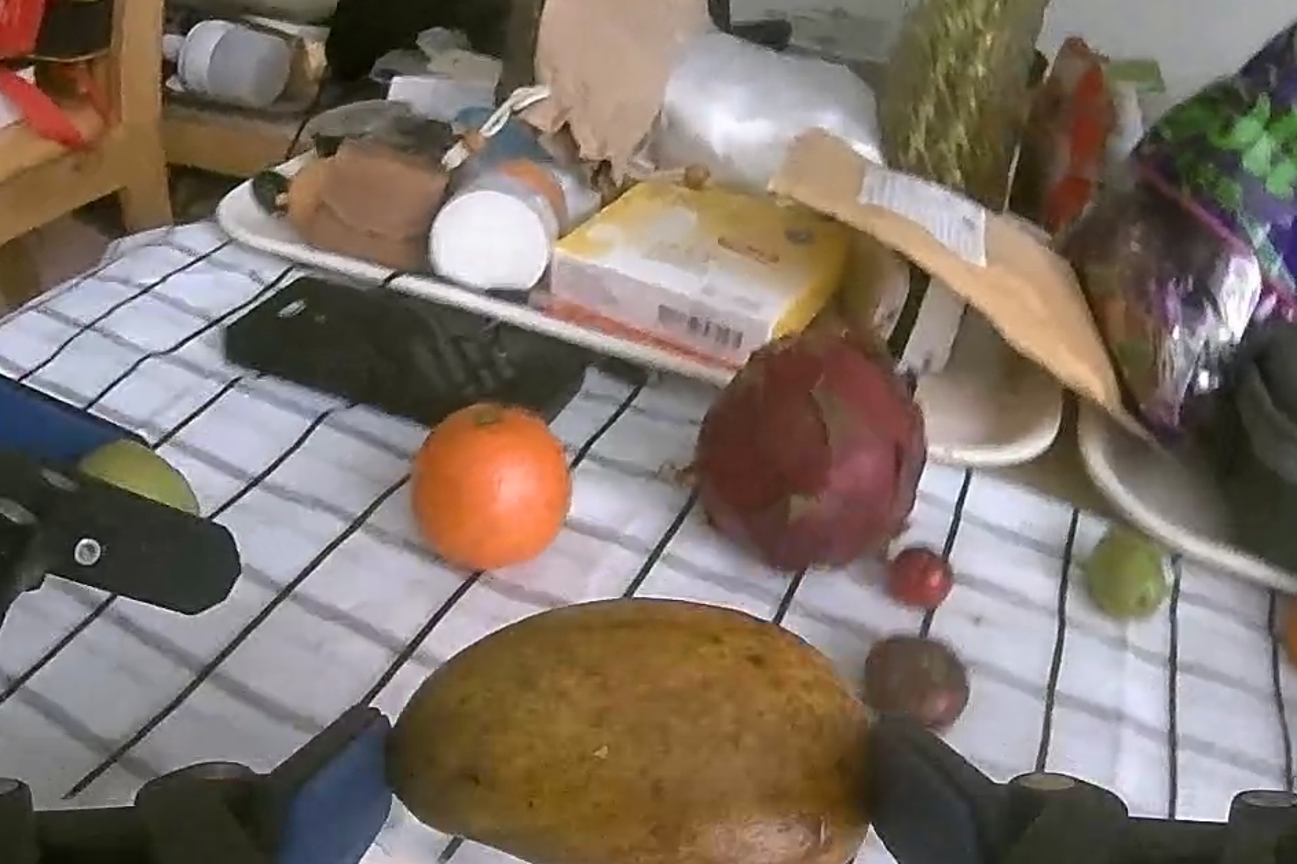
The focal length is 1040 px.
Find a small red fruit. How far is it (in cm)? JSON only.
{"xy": [923, 581], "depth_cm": 33.0}
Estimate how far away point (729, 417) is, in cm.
32.6
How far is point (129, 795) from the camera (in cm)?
24.0
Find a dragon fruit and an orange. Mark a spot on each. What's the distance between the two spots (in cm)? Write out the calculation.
Dragon fruit: at (817, 438), depth ≈ 30.6 cm
Orange: at (488, 487), depth ≈ 30.4 cm
Offset across the image ≈ 9.9 cm
Depth offset = 30.6 - 30.4 = 0.2 cm
Straight-line distance = √(offset across the image² + depth offset²) = √(9.9² + 0.2²) = 9.9 cm
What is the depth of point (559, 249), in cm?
44.5
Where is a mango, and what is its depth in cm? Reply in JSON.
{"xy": [663, 756], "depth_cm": 12.8}
